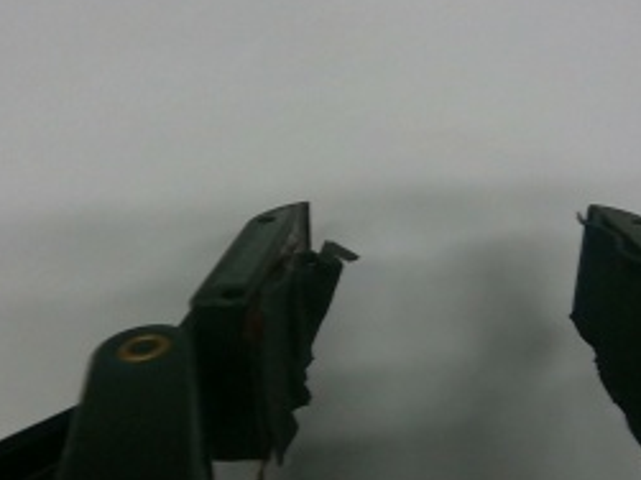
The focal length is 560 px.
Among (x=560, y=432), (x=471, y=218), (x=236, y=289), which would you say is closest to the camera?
(x=236, y=289)

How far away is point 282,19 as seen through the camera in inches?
6.74

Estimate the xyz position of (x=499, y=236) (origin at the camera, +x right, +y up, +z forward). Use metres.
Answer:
(0.045, 0.001, 0.135)

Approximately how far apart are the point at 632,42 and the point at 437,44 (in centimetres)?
6.3

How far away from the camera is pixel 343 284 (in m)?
0.128

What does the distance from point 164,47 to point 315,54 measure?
1.70 inches

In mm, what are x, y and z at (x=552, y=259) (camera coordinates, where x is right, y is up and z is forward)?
(58, -5, 132)

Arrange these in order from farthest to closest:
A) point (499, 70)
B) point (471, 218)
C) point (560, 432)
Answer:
point (499, 70) > point (471, 218) > point (560, 432)

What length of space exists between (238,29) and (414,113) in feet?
0.197

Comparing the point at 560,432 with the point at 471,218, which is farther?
the point at 471,218

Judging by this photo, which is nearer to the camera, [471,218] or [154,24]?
[471,218]

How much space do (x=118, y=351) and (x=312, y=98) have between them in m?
0.101

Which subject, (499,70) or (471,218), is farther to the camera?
(499,70)

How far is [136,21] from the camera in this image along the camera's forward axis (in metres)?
0.172

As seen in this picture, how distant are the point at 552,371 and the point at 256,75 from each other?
0.111m

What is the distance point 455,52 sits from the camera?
16.2cm

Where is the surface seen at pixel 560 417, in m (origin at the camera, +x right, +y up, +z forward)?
(0.051, -0.038, 0.112)

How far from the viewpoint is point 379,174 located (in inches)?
5.73

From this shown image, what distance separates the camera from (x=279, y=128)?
0.151 metres

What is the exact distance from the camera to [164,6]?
6.90 inches

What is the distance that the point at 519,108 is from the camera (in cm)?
15.3

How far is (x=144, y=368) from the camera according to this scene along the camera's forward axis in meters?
0.068

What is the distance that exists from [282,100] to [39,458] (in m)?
0.108
